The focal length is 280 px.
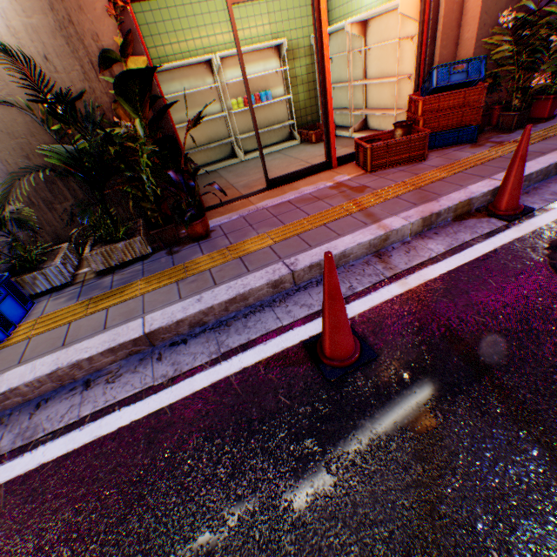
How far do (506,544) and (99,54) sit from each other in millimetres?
4829

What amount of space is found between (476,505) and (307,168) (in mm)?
4468

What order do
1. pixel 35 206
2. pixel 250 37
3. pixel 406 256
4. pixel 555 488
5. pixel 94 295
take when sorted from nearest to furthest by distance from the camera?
1. pixel 555 488
2. pixel 406 256
3. pixel 94 295
4. pixel 35 206
5. pixel 250 37

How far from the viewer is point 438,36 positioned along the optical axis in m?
4.29

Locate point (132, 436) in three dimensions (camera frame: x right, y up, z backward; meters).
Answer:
(-0.96, -1.04, -1.84)

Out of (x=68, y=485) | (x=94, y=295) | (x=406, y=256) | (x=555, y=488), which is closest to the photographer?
(x=555, y=488)

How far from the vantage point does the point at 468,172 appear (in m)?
3.59

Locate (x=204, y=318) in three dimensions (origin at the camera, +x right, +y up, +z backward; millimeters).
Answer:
(-654, -352, -2477)

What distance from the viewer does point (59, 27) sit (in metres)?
2.76

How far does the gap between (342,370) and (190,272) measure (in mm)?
1857

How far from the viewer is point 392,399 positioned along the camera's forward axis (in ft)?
5.58

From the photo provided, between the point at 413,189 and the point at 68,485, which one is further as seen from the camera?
the point at 413,189

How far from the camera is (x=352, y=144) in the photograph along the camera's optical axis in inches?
231

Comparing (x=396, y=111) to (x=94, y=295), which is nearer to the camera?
(x=94, y=295)

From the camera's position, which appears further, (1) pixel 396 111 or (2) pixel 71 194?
(1) pixel 396 111

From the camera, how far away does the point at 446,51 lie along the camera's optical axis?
4434 millimetres

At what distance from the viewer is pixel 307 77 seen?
664 cm

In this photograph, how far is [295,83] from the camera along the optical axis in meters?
6.61

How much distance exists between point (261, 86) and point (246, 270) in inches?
217

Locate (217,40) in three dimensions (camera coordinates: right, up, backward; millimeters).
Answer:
(-1247, 4838, -5660)

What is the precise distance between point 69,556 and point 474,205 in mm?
4328

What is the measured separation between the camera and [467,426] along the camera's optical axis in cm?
151

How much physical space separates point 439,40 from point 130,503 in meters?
6.54
